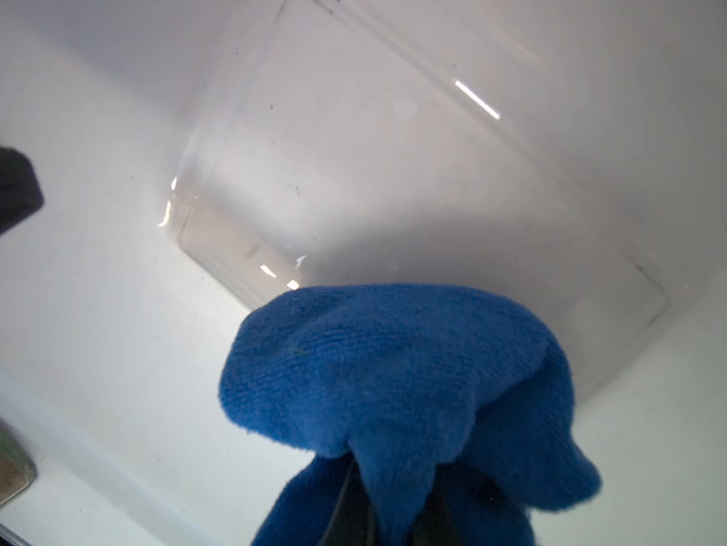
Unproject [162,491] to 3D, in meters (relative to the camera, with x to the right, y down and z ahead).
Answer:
(-0.119, 0.122, 0.193)

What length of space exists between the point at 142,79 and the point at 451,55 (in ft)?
0.393

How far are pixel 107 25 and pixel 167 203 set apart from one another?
64 mm

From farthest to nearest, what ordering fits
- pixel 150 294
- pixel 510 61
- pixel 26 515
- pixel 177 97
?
pixel 26 515, pixel 150 294, pixel 177 97, pixel 510 61

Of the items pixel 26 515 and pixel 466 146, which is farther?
pixel 26 515

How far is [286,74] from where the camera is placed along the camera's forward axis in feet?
0.370

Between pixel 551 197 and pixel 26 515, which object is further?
pixel 26 515

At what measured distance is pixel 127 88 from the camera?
5.11 inches

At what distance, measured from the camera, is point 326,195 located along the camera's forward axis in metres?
0.120

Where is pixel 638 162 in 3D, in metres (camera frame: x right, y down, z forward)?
(0.087, -0.032, 0.089)

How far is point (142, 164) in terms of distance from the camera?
137 mm

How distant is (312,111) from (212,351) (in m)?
0.114

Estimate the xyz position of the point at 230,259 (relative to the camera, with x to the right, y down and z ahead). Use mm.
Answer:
(-58, -6, 139)

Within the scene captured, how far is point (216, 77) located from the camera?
4.72 inches

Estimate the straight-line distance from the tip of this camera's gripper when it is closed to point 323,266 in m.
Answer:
0.066

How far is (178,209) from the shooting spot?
5.49 inches

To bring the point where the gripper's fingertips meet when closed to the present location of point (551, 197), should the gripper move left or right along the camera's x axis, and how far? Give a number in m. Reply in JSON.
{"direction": "right", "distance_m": 0.056}

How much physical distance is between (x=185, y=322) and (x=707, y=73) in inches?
8.38

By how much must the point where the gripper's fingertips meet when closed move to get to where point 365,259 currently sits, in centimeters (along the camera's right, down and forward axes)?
(-0.7, -5.5, 2.6)

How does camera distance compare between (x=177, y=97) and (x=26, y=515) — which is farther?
(x=26, y=515)

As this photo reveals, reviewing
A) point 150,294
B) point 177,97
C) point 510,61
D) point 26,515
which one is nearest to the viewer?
point 510,61

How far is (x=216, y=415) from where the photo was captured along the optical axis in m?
0.165

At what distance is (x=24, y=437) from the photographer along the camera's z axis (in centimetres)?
21.6

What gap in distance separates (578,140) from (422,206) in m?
0.053

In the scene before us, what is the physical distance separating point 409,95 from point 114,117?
0.404 ft

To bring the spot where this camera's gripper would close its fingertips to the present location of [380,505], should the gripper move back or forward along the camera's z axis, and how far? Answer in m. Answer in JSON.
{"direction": "back", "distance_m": 0.037}

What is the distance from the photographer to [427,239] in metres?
0.113
